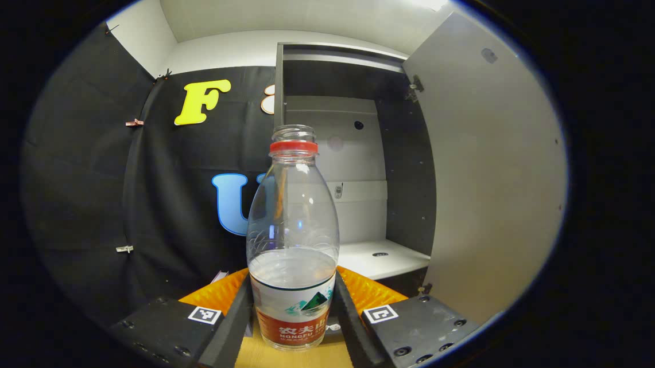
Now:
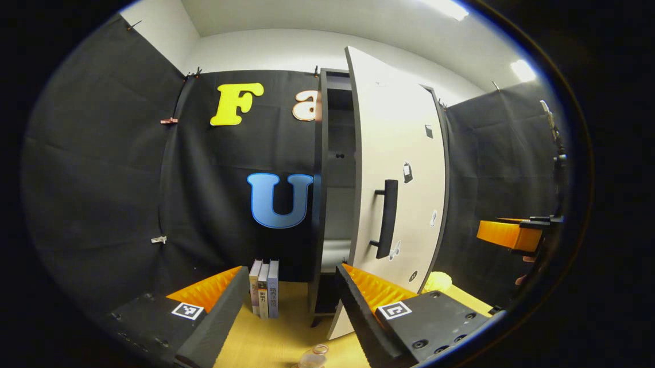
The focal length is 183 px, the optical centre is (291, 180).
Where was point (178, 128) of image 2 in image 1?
[143, 130]
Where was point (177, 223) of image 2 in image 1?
[143, 232]
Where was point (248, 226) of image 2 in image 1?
[215, 233]
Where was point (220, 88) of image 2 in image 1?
[187, 87]
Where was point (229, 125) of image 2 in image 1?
[194, 124]
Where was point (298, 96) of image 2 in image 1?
[267, 90]
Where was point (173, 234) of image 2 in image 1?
[139, 244]
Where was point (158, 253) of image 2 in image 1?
[126, 263]
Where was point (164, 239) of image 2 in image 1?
[130, 249]
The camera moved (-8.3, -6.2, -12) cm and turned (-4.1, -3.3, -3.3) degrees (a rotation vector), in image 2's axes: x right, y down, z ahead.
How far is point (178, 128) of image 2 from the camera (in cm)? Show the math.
Same point in image 1: (143, 130)
Lens distortion: too large to triangulate
Depth by eye ≈ 84.2 cm
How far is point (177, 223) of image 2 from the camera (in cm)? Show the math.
Same point in image 1: (143, 232)
Lens distortion: too large to triangulate
Depth by eye ≈ 82.2 cm
